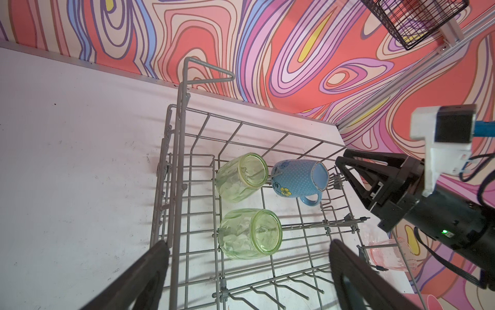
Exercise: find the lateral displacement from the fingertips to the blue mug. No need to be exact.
10 centimeters to the right.
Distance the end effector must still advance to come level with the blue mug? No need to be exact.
22 centimeters.
